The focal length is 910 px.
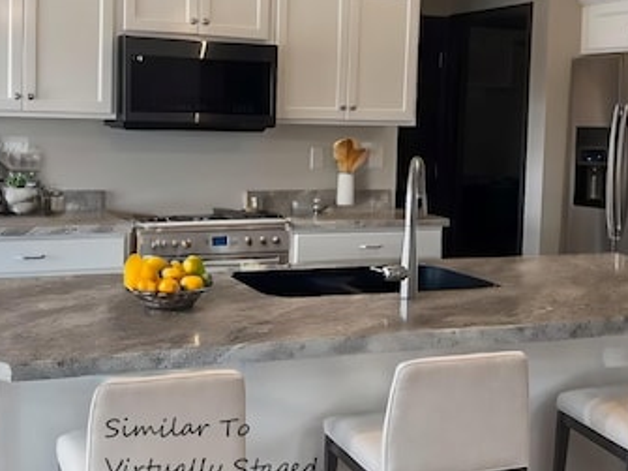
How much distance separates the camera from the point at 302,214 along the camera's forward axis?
15.4ft

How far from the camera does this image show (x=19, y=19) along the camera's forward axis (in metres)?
3.89

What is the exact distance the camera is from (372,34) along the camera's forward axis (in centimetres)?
470

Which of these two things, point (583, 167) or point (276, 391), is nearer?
point (276, 391)

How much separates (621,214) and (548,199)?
2.01 feet

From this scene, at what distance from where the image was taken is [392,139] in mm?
5221

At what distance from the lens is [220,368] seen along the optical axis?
2148mm

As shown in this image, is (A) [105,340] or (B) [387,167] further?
(B) [387,167]

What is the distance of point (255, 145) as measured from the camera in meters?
4.85

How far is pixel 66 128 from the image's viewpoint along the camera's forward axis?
4400mm

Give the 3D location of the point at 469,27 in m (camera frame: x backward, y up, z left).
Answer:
(-6.54, 1.50, -1.12)

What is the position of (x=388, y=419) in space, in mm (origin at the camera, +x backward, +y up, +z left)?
(-2101, -411, -167)

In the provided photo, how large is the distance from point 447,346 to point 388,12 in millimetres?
2847

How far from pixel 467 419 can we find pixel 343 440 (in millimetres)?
316

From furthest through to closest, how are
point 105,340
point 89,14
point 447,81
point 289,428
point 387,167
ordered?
point 447,81 > point 387,167 > point 89,14 > point 289,428 > point 105,340

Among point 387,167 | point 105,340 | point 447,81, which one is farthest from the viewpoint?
point 447,81

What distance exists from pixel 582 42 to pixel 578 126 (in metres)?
0.56

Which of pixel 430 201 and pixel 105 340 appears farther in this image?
pixel 430 201

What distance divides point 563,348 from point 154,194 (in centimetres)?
255

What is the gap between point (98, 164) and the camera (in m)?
4.51

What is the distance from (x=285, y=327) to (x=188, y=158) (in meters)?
2.64

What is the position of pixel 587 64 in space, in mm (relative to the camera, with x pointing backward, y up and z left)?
(-5458, 1018, -1627)

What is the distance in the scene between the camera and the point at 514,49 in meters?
6.05
